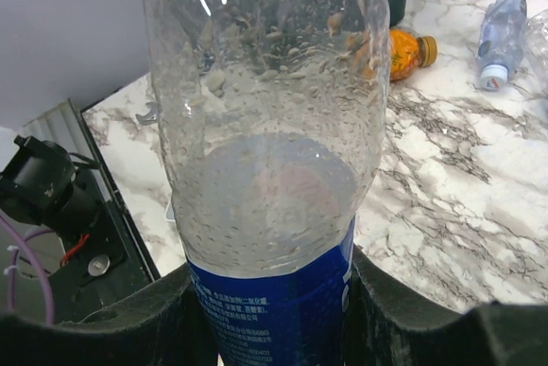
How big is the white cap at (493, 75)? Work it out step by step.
Actual size ≈ 3.3 cm
Opposite edges: (493, 64), (493, 90)
Size in the image = 90 − 64 = 26 px
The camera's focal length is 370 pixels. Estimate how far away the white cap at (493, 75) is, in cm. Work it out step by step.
Depth = focal length × actual size ÷ size in the image = 370 × 3.3 ÷ 26 = 47.0 cm
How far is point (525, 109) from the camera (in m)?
0.47
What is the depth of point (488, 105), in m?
0.49
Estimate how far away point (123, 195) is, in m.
0.54
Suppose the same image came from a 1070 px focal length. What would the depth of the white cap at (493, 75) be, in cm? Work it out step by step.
Depth = focal length × actual size ÷ size in the image = 1070 × 3.3 ÷ 26 = 135.8 cm
